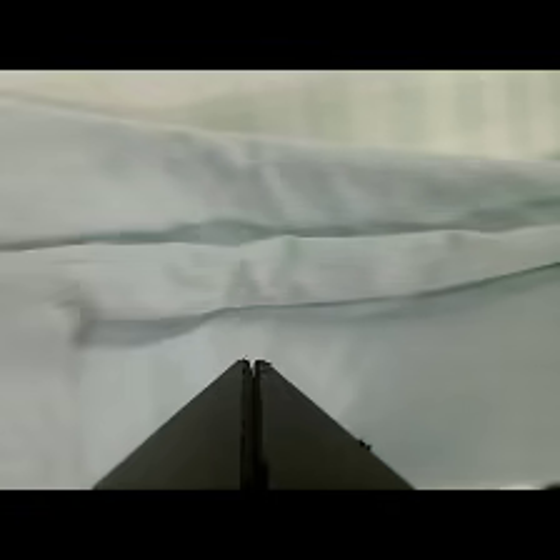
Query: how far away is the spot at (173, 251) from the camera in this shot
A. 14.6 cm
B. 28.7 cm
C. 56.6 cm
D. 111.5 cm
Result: B.
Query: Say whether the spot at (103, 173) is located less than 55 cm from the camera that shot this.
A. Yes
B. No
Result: A.
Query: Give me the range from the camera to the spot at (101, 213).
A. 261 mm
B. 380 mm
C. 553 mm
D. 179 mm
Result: A.
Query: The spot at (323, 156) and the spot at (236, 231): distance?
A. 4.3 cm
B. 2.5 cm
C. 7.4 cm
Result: C.
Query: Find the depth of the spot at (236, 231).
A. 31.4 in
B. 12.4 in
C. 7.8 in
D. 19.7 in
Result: B.
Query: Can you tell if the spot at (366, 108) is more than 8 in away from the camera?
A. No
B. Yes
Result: B.
